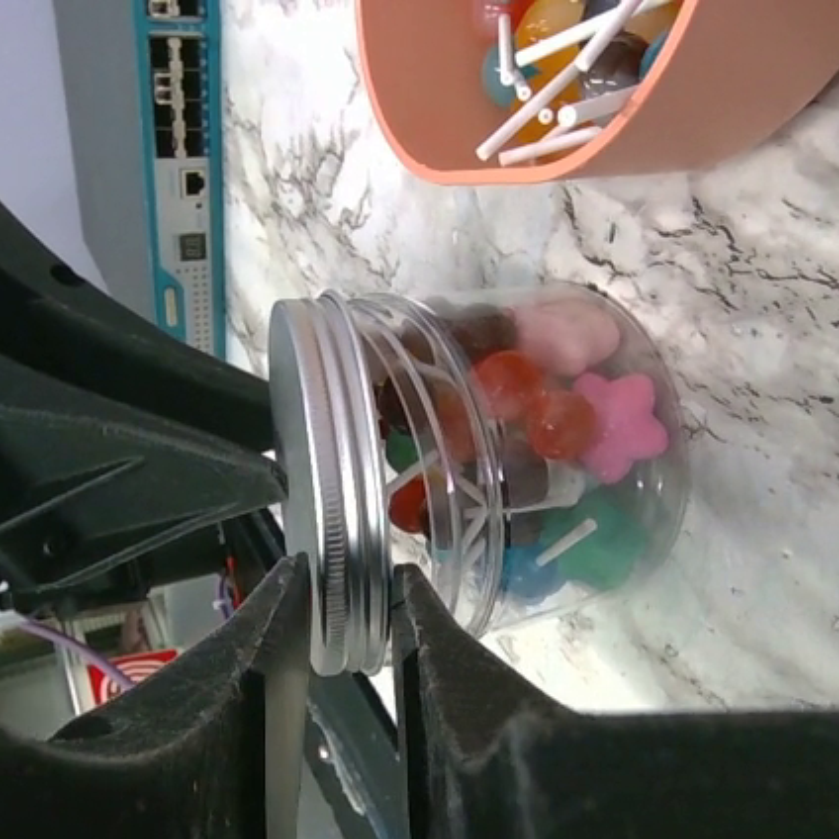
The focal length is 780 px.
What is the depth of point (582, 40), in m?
0.133
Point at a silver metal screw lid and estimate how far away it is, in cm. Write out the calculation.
Location: (321, 380)
Edges: (313, 300), (350, 671)
Size in pixels = sqrt((350 - 313)^2 + (671 - 300)^2) = 373 px
Real size: about 7.5 cm
Distance from the camera = focal length * real size / size in pixels = 780 * 7.5 / 373 = 15.7 cm
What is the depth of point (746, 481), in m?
0.153
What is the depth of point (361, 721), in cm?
39.5
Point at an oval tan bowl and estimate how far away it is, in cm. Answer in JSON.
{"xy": [739, 68], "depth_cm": 10.4}
